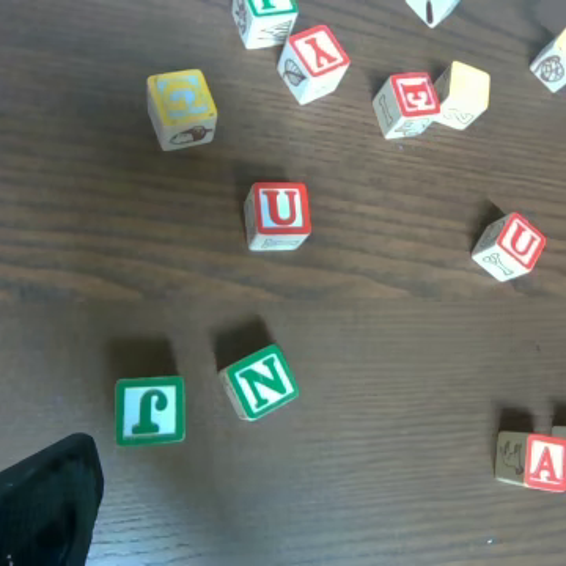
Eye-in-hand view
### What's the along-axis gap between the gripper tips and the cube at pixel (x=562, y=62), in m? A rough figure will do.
0.35

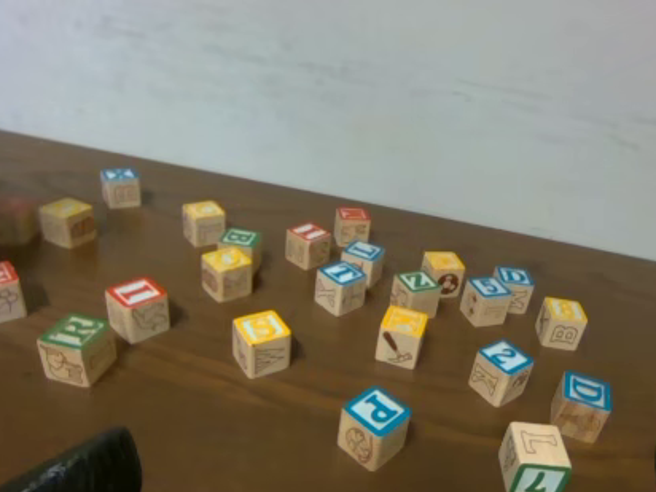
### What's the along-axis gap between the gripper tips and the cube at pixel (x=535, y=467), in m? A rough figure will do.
0.14

